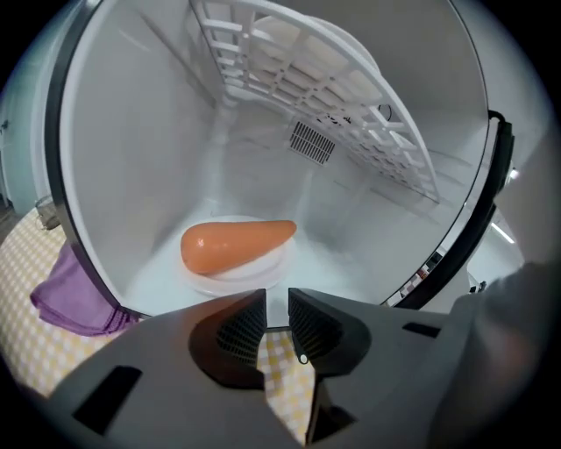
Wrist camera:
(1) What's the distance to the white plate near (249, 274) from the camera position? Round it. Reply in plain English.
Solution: The z-distance from the camera to the white plate near (249, 274) is 0.14 m.
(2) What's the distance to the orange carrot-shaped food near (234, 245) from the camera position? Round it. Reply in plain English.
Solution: The z-distance from the camera to the orange carrot-shaped food near (234, 245) is 0.12 m.
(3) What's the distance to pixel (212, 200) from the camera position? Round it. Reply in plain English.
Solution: The z-distance from the camera to pixel (212, 200) is 0.21 m.
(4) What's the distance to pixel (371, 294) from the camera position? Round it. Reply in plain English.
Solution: The z-distance from the camera to pixel (371, 294) is 0.19 m.
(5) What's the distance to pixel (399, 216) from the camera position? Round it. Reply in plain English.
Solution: The z-distance from the camera to pixel (399, 216) is 0.19 m.
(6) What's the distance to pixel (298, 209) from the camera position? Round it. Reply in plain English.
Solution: The z-distance from the camera to pixel (298, 209) is 0.26 m.
